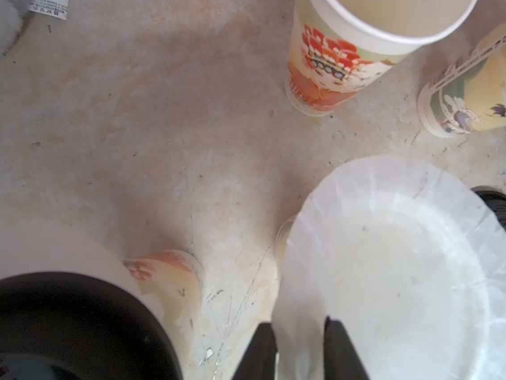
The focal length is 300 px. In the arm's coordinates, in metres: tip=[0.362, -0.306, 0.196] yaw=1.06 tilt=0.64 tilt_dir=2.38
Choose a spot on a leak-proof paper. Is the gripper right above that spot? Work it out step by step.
Leak-proof paper: at (407, 287)
Going straight down, the gripper lands at: (296, 336)
Error right in the picture ≈ 0.046 m
Error up in the picture ≈ 0.011 m
Picture right, in the arm's axes = (cos(yaw), sin(yaw)) = (cos(1.06), sin(1.06)) = (0.489, 0.872)
Picture up, in the arm's axes = (-sin(yaw), cos(yaw)) = (-0.872, 0.489)
Move = error right × picture right + error up × picture up = 0.046 × (0.489, 0.872) + 0.011 × (-0.872, 0.489) = (0.013, 0.045) m
Target = tip + move = (0.362, -0.306) + (0.013, 0.045) = (0.375, -0.261) m
Length of the move = √(0.013² + 0.045²) = 0.047 m
Lined up (within 0.02 m)? 0.047 ≥ 0.02, so no
